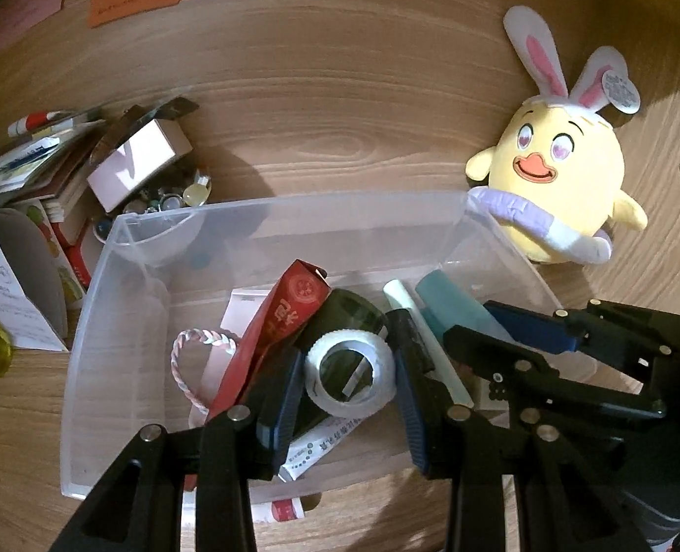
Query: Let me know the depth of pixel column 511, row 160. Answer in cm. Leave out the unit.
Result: 25
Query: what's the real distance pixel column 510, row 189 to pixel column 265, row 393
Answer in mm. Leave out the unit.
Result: 276
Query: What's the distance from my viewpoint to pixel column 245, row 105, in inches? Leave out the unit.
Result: 9
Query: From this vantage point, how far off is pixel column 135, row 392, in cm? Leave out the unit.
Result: 13
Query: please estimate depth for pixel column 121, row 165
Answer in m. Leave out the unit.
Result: 0.17
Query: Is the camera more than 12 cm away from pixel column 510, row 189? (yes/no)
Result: yes
